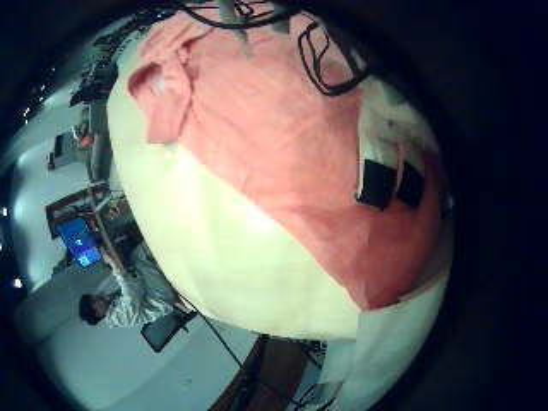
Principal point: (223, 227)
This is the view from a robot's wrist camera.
Pixel (178, 268) is farther from the camera than pixel (165, 196) by 7 cm.
The depth at pixel (252, 223) is 12 cm.
Comparing how far pixel (156, 194) and pixel (192, 274) are from the camera, the nearer is pixel (156, 194).
Looking at pixel (124, 290) and pixel (153, 268), the camera sits closer to pixel (124, 290).
